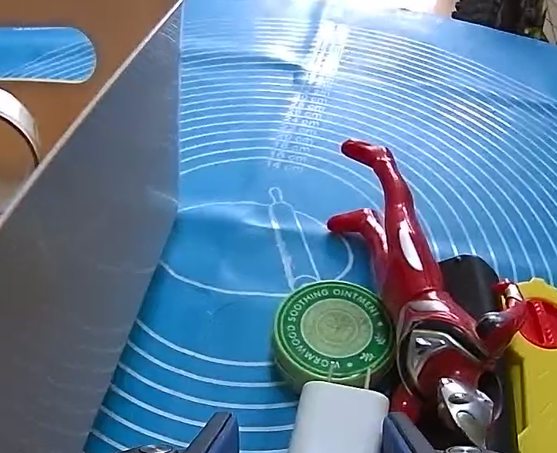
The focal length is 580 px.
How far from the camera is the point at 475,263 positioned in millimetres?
225

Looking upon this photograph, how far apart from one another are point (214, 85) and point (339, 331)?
227mm

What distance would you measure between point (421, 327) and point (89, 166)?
114 millimetres

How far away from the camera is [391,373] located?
0.206m

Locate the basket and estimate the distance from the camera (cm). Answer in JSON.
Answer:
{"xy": [76, 247], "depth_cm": 15.3}

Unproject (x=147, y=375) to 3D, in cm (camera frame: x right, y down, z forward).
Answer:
(-5.2, 5.7, 21.8)

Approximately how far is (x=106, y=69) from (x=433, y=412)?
0.204 meters

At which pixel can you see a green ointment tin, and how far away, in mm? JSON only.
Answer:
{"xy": [334, 336], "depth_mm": 213}

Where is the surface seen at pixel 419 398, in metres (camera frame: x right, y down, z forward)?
(0.045, 0.055, 0.176)

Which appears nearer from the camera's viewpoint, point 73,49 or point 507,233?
point 507,233

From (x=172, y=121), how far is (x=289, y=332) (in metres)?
0.095

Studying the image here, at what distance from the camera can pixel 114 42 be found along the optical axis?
247 mm

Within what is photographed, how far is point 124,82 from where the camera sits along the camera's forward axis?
16.1 centimetres

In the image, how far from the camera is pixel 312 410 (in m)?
0.163

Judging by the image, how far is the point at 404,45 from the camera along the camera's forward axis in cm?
44.7

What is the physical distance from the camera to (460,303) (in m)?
0.204

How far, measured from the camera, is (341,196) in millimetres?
301

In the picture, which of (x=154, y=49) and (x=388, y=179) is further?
(x=388, y=179)

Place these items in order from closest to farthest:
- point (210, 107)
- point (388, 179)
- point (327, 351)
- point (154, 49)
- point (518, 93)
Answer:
1. point (154, 49)
2. point (327, 351)
3. point (388, 179)
4. point (210, 107)
5. point (518, 93)
